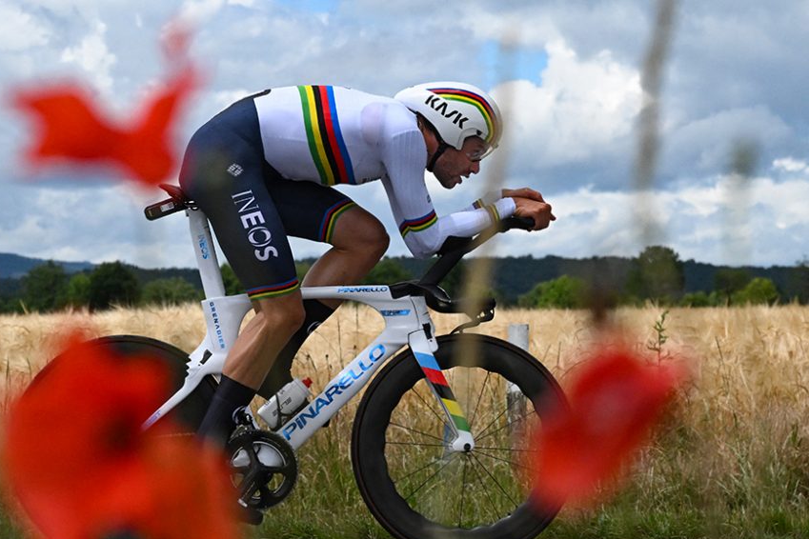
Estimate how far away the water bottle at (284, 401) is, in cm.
1098.9
